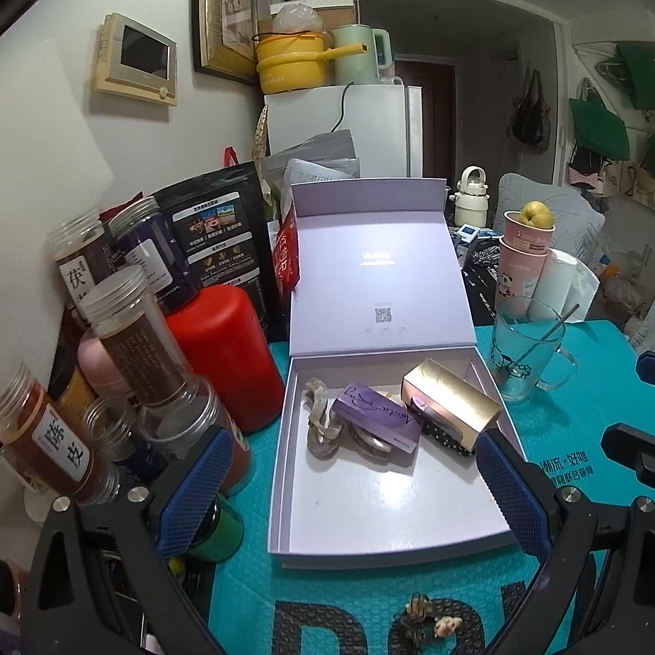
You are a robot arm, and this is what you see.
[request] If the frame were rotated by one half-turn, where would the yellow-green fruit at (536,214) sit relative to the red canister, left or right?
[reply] left
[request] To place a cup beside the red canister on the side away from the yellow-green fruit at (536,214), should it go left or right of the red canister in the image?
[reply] left
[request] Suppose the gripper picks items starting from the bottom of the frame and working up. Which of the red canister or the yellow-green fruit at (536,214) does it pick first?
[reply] the red canister
